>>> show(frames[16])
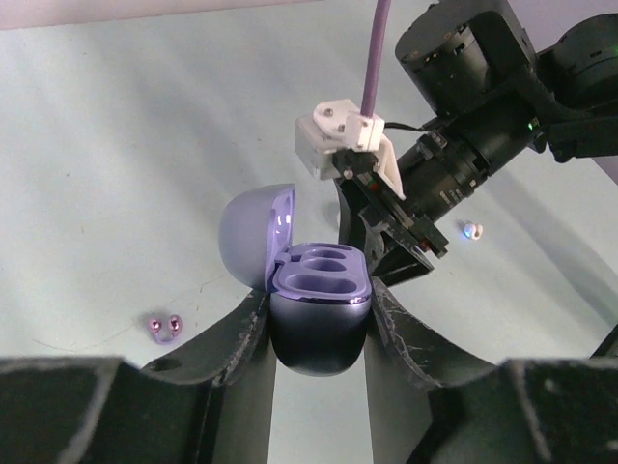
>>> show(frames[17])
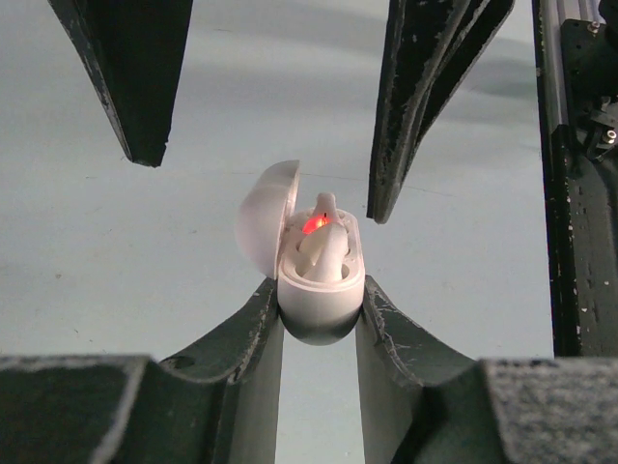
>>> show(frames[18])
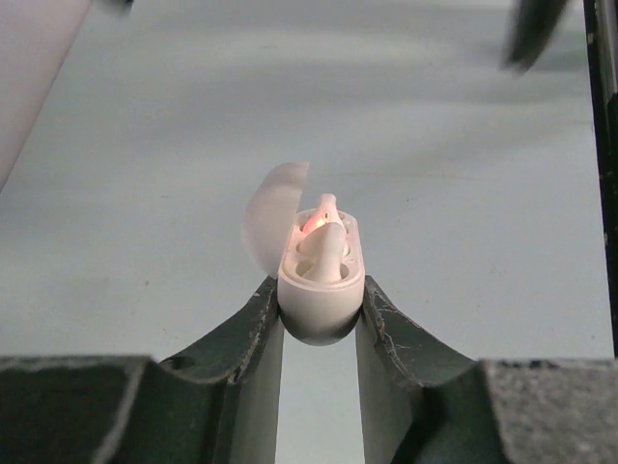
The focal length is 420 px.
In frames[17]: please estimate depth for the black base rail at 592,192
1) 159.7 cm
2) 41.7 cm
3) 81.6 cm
2) 41.7 cm

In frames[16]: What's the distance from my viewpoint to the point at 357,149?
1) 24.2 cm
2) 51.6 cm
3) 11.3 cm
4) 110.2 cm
1) 24.2 cm

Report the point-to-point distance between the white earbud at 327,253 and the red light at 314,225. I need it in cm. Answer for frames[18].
1.1 cm.

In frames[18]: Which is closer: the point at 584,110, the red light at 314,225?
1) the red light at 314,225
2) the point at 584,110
1) the red light at 314,225

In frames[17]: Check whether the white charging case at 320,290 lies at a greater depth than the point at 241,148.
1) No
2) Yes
1) No

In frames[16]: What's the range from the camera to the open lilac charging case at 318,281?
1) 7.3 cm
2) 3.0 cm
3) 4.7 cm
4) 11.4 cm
4) 11.4 cm

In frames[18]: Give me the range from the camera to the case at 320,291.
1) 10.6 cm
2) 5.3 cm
1) 10.6 cm

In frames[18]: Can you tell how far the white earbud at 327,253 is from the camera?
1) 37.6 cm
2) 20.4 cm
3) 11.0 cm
3) 11.0 cm

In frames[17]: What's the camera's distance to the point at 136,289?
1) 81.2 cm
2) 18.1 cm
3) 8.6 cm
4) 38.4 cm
4) 38.4 cm

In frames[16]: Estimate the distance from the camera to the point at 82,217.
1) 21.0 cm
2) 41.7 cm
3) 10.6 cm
2) 41.7 cm

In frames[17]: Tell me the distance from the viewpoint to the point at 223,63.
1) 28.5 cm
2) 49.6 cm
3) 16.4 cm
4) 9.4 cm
2) 49.6 cm

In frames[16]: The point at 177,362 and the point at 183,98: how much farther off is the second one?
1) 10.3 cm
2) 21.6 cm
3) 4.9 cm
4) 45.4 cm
4) 45.4 cm

